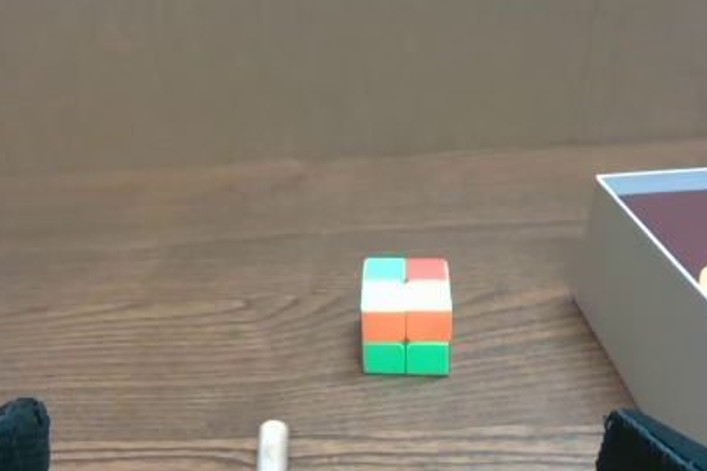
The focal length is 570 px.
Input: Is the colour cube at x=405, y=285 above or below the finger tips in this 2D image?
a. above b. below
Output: a
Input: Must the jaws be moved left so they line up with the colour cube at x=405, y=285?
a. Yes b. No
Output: b
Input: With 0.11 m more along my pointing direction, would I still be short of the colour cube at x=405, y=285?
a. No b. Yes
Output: b
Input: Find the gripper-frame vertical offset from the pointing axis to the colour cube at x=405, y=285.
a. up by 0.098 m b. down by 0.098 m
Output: b
